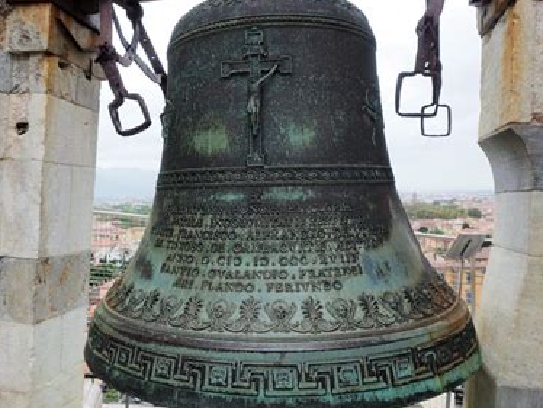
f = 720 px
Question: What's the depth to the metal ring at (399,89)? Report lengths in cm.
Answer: About 227.8cm.

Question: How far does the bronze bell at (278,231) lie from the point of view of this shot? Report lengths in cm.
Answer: Approximately 197.3cm.

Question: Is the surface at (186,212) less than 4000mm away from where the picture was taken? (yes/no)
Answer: yes

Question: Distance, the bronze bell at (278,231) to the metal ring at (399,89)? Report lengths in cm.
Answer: Best guess: 67.0cm.

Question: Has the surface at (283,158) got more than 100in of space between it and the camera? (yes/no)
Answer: no

